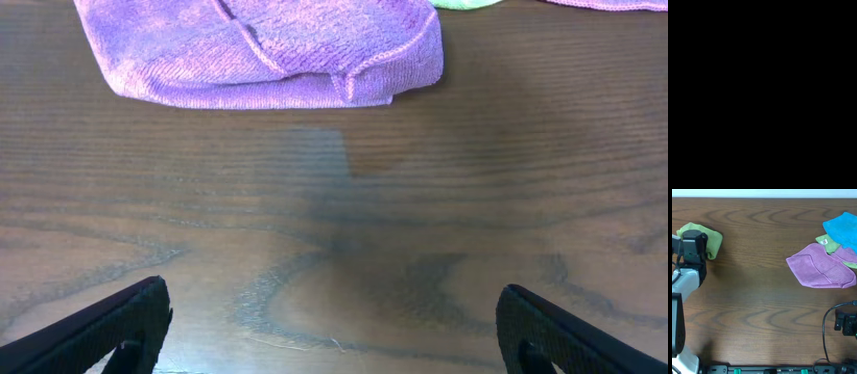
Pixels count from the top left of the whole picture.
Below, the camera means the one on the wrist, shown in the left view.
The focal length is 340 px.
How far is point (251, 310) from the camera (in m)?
0.183
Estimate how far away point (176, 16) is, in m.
0.235
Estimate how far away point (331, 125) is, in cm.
21.6
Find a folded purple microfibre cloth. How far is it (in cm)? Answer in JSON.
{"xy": [262, 52], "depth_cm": 19.1}
